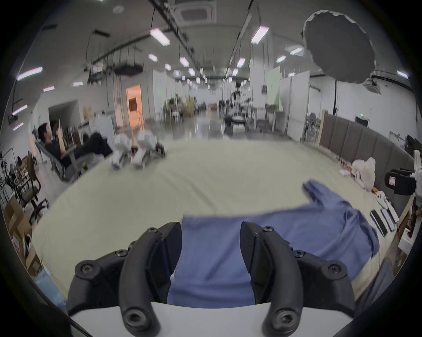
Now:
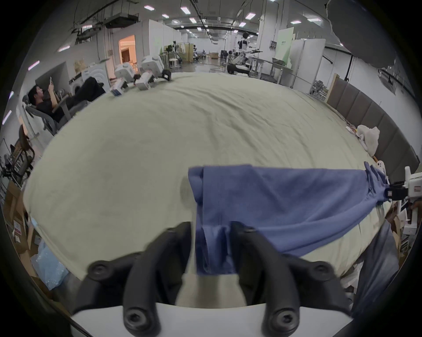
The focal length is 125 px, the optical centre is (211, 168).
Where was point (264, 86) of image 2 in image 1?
[253, 151]
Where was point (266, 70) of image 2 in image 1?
[261, 117]
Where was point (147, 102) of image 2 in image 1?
[139, 190]
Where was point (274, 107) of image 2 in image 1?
[257, 186]
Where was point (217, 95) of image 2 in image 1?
[201, 181]
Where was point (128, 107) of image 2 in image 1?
[124, 193]
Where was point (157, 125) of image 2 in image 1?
[144, 226]
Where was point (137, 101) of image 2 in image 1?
[131, 186]
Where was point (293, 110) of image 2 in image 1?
[279, 180]
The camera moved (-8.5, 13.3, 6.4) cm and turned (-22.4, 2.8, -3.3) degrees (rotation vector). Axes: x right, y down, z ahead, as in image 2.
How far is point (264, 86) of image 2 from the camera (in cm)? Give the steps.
Same point in image 1: (253, 151)
Lens distortion: too large to triangulate
Depth by eye ≈ 64.1 cm
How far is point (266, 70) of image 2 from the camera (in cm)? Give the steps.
Same point in image 1: (261, 117)
Lens distortion: too large to triangulate
Depth by eye ≈ 351.8 cm
